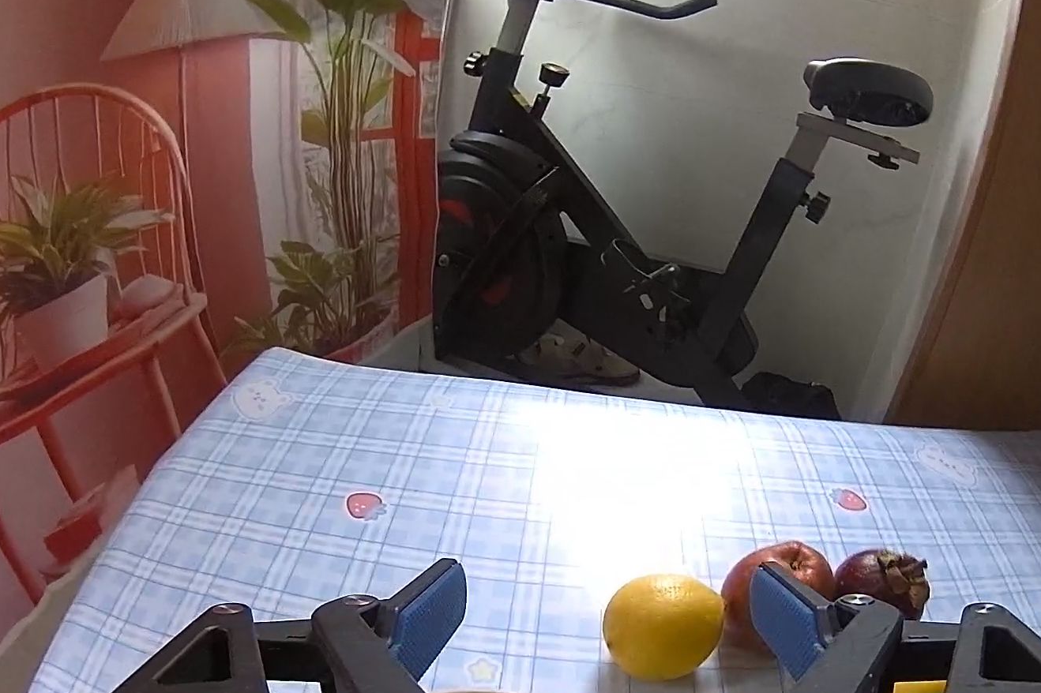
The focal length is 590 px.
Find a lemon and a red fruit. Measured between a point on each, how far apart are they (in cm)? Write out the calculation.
Lemon: pixel (663, 620), depth ≈ 26.9 cm
Red fruit: pixel (883, 574), depth ≈ 29.0 cm
Gap in the image plane ≈ 12.5 cm
Depth gap = 29.0 - 26.9 = 2.1 cm
Total distance = sqrt(gap in the image plane^2 + depth gap^2) = sqrt(12.5^2 + 2.1^2) = 12.7 cm
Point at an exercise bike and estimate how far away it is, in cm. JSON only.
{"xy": [509, 271], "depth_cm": 117.2}
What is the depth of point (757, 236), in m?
0.925
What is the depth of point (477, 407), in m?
0.470
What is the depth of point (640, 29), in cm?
105.4
